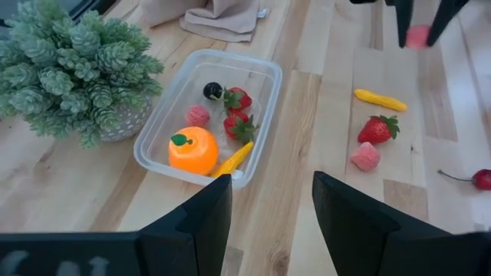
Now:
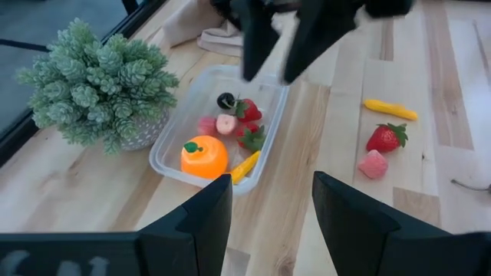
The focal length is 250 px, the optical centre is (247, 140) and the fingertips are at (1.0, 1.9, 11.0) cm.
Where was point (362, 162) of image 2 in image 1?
[354, 155]
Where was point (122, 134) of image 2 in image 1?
[102, 126]
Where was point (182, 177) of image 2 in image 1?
[170, 172]
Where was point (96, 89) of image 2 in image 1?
[69, 74]
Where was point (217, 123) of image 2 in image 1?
[206, 113]
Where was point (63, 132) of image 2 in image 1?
[30, 122]
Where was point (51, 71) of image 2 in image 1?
[11, 52]
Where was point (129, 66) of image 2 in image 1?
[108, 49]
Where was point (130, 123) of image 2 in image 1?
[110, 114]
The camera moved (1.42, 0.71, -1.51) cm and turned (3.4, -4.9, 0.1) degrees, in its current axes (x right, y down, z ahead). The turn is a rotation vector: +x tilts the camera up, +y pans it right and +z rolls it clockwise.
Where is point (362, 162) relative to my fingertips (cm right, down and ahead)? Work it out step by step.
Same point in image 1: (354, 155)
Lens distortion: small
Without the rotation = (354, 155) rotated by (-3.4, 4.9, -0.1) degrees = (381, 171)
Disparity in x = 381 − 362 = 19 px
Pixels from centre = 381 − 247 = 134 px
Depth = (focal length × move right − pixels from centre × move ahead) ÷ disparity = (250 × 1.42 − 134 × (-1.51)) ÷ 19 = (355 − (-202.34)) ÷ 19 = 557.34 ÷ 19 = 29.3 cm
Right of the camera = (x − centre x) × depth ÷ focal length = (362 − 247) × 29.3 ÷ 250 = 13.5 cm
Down from the camera = (y − centre y) × depth ÷ focal length = (162 − 140) × 29.3 ÷ 250 = 2.6 cm
Offset = (right, down, depth) − fingertips = (13.5, 2.6, 29.3) − (1.0, 1.9, 11.0) = (12.5, 0.7, 18.3) cm
Would closing now pinch that exact spot? no
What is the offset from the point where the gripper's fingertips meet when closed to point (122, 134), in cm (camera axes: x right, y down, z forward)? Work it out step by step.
Same point in image 1: (102, 126)
Lens distortion: small
Without the rotation = (102, 126) rotated by (-3.4, 4.9, -0.1) degrees = (129, 141)
Disparity in x = 129 − 122 = 7 px, too small to triangulate
Estimated depth ≈ 25.1 cm
Right of the camera ≈ -12.7 cm
Down from the camera ≈ -0.6 cm
Offset = (right, down, depth) − fingertips = (-12.7, -0.6, 25.1) − (1.0, 1.9, 11.0) = (-13.7, -2.5, 14.1) cm
Would closing now pinch that exact spot? no
